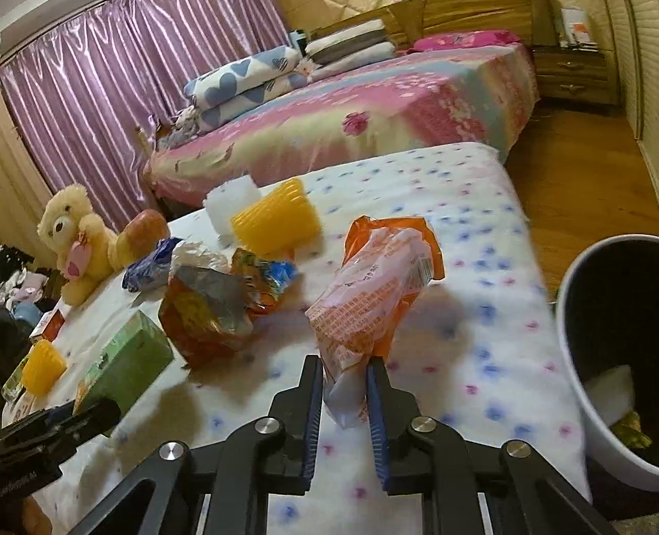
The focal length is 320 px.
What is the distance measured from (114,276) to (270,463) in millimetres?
574

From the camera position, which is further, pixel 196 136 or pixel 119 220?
pixel 119 220

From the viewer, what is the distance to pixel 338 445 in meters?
0.141

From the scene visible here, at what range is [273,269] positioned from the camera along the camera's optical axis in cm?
23.7

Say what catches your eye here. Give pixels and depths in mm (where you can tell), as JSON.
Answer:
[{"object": "wooden headboard", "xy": [478, 7]}, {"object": "made bed", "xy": [385, 100], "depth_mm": 647}, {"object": "wooden nightstand", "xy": [572, 71], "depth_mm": 1258}]

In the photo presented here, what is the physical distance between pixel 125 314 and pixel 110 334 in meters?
0.035

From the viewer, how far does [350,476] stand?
12.7cm

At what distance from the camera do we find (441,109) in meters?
0.668

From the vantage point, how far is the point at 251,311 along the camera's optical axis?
0.731 ft

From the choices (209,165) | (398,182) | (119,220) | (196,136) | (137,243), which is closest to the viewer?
(398,182)

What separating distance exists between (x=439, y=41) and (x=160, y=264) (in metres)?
2.146

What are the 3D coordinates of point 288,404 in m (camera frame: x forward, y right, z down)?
(0.083, -0.012, 0.038)

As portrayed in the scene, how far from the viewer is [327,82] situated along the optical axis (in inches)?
53.78

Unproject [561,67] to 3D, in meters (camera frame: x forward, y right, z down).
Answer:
(1.301, 1.448, -1.312)

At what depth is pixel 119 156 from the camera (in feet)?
6.482

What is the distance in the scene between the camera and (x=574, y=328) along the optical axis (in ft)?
0.502

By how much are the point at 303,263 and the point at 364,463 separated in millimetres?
179

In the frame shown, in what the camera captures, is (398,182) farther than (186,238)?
No
